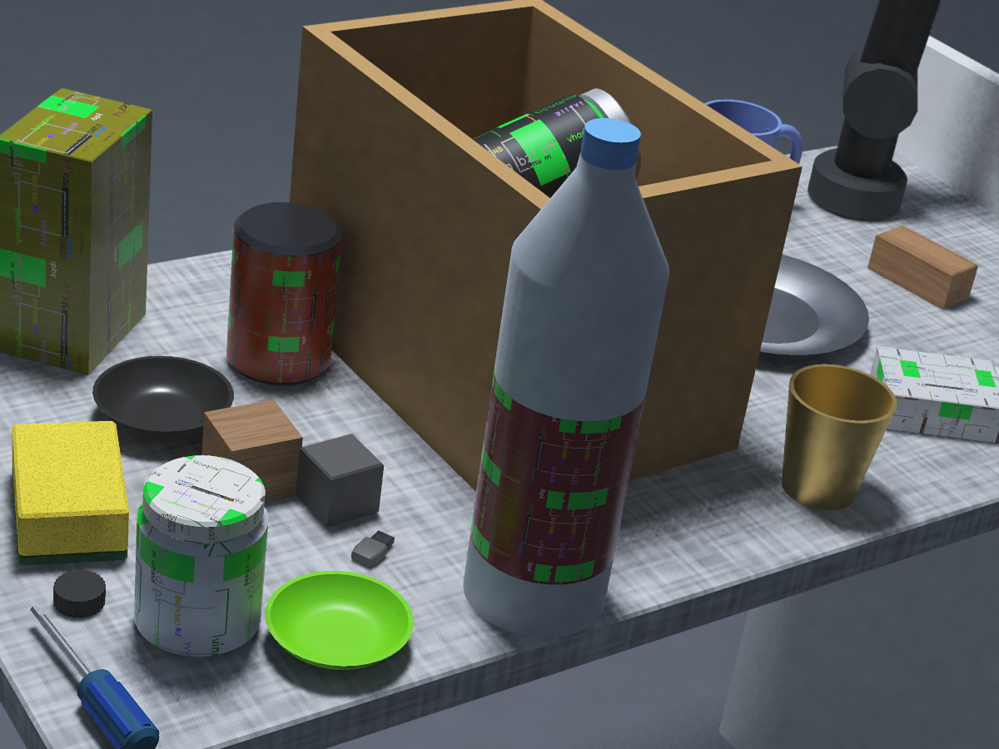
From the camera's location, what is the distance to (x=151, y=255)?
3.048 metres

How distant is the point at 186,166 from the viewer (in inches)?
131.20

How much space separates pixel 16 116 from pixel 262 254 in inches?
89.88

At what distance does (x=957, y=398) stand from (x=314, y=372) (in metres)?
0.463

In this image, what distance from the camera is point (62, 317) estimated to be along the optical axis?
4.247 feet

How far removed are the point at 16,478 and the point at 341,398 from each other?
263 millimetres

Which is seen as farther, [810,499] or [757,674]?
[757,674]

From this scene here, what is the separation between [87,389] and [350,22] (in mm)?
313

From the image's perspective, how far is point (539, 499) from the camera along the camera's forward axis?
1083 mm

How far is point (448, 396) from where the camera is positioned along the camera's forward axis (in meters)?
1.258

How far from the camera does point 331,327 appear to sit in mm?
1336

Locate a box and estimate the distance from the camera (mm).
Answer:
(73,229), 1257 mm

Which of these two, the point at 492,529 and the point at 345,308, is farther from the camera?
the point at 345,308

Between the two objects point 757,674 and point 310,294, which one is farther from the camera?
point 757,674

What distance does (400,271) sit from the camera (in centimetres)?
127.7

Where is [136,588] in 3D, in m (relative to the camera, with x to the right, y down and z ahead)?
(-0.205, 0.121, 1.077)

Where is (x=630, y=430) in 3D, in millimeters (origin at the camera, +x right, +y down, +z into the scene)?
(74, 32, 1078)

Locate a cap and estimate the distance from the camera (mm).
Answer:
[79, 593], 1096 mm

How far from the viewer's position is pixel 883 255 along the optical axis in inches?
62.33
